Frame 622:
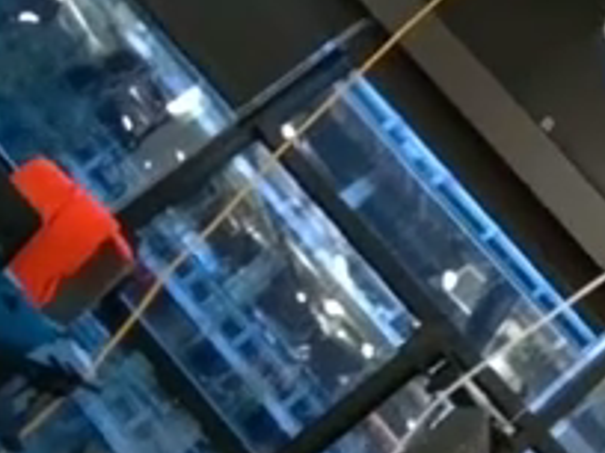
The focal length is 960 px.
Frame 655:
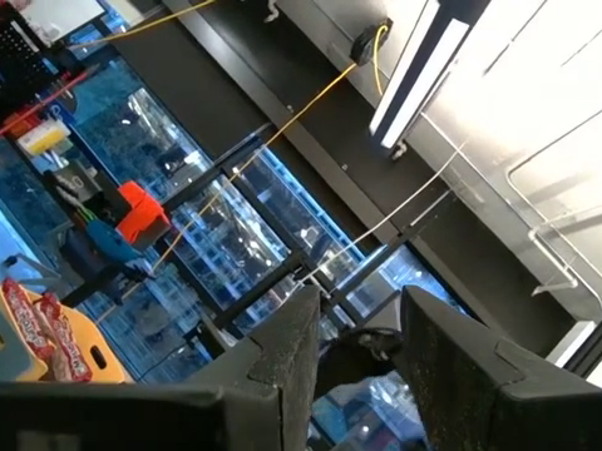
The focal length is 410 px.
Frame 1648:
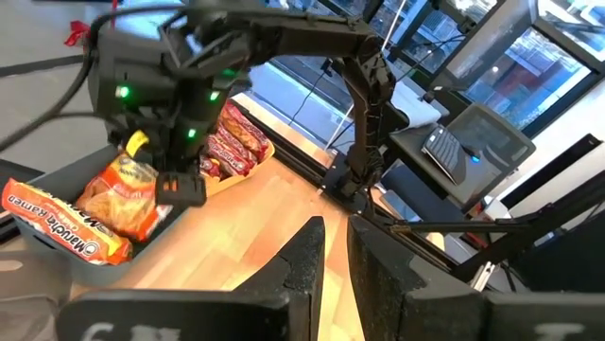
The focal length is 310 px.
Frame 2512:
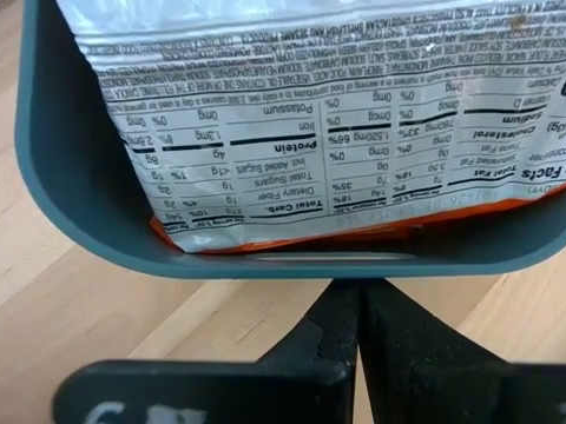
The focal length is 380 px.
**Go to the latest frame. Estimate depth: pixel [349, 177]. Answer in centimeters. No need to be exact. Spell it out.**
nine centimetres

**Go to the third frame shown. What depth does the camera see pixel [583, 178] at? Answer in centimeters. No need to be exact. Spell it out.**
two hundred fifty-nine centimetres

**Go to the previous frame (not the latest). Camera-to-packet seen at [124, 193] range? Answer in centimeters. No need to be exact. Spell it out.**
forty centimetres

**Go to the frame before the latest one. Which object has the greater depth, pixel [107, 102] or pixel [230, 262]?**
pixel [230, 262]

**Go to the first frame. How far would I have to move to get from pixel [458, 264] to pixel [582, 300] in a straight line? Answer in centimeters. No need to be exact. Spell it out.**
forty-nine centimetres

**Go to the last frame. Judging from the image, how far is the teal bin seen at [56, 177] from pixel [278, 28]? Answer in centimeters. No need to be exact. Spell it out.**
six centimetres

